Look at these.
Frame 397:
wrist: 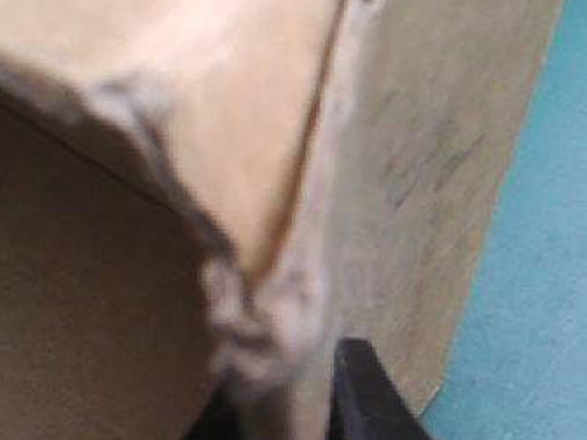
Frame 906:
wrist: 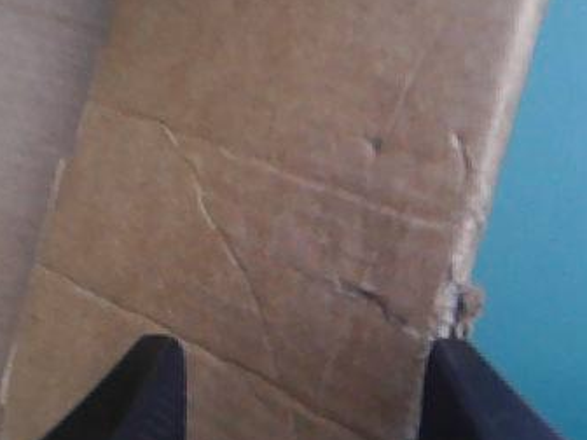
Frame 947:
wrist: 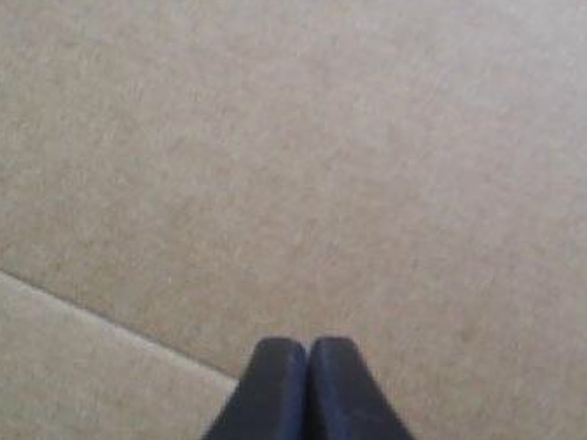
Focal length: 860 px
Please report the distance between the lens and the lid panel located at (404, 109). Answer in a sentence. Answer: Along the camera's viewing axis, the lid panel located at (404, 109) is 261 mm out.
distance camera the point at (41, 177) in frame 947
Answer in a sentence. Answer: The camera sees the point at (41, 177) in frame 947 at a depth of 281 mm.
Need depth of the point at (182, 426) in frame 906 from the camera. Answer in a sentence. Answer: The distance between the camera and the point at (182, 426) in frame 906 comes out to 119 mm.
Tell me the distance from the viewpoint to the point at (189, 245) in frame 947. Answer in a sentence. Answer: The distance from the camera to the point at (189, 245) in frame 947 is 271 mm.
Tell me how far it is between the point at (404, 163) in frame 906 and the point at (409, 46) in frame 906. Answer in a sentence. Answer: The vector from the point at (404, 163) in frame 906 to the point at (409, 46) in frame 906 has a length of 18 mm.
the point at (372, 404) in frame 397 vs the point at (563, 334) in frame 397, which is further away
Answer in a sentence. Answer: Between the point at (372, 404) in frame 397 and the point at (563, 334) in frame 397, the more distant from the lens is the point at (563, 334) in frame 397.
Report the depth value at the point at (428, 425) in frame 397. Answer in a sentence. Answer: The depth of the point at (428, 425) in frame 397 is 242 mm.
